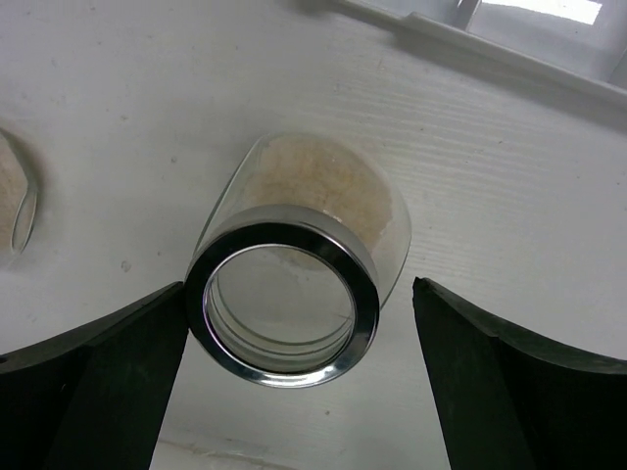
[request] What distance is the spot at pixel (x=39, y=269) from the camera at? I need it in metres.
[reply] 0.258
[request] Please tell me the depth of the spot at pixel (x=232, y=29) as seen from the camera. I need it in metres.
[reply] 0.191
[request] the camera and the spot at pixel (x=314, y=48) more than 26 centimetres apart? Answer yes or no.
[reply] no
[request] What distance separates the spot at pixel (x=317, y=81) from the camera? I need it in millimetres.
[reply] 198
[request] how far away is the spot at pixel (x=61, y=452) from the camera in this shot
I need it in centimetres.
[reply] 7.4
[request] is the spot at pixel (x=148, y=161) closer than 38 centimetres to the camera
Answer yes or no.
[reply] yes
